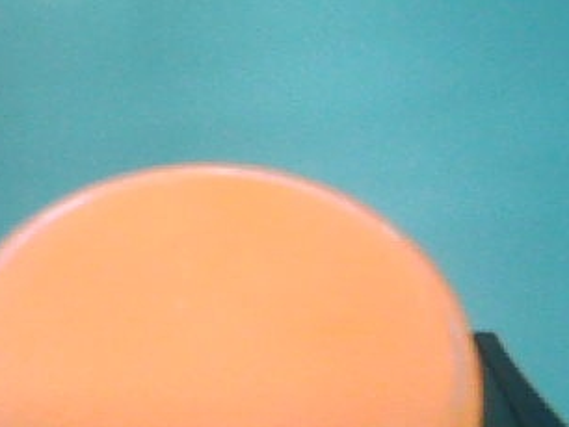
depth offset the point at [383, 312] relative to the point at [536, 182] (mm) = -1544
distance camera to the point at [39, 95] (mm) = 1757
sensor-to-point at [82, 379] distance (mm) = 82
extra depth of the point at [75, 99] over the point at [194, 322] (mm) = 1663
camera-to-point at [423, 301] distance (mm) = 90
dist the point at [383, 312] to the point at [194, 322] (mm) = 18
